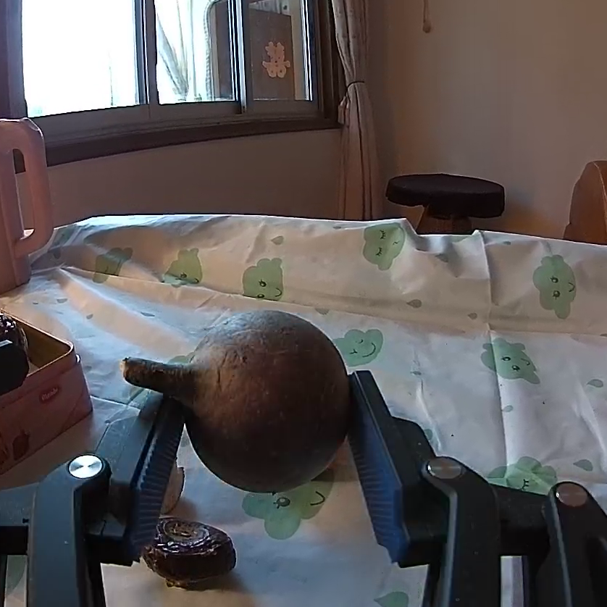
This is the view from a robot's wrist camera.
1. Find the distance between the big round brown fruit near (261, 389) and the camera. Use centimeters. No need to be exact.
I'd estimate 10 cm.
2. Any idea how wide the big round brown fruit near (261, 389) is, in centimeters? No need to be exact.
About 4 cm across.
